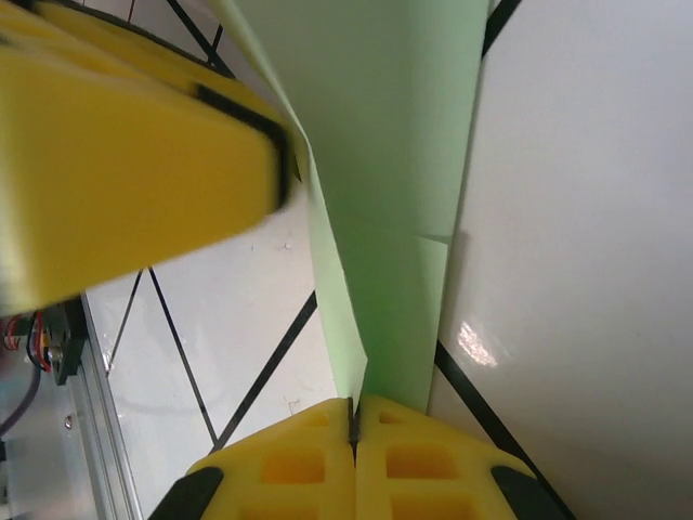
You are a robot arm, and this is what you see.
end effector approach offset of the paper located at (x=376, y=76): 0.9 inches
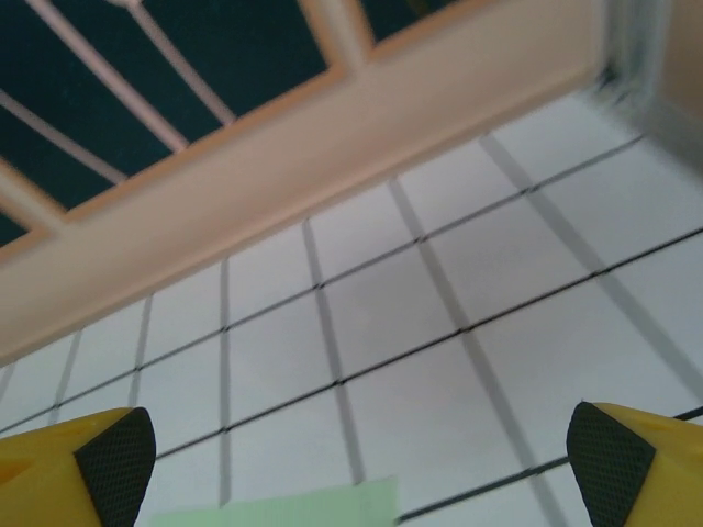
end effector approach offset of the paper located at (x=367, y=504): 4.1 inches
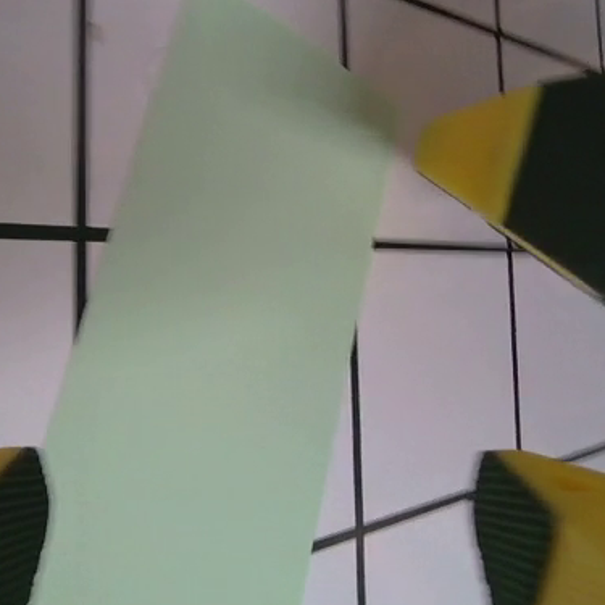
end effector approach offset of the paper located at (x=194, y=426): 2.9 inches
